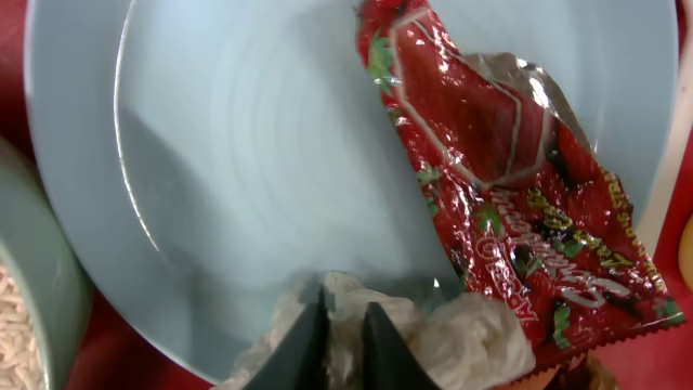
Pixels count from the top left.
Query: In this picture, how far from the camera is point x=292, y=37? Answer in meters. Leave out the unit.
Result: 0.104
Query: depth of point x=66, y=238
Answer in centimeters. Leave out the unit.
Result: 8.5
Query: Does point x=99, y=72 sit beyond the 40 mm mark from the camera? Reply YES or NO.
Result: YES
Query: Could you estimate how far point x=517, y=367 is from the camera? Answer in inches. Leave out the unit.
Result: 4.0
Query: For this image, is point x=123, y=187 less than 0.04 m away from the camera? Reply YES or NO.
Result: NO
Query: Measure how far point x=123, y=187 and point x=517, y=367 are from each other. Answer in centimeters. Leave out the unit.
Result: 12.4
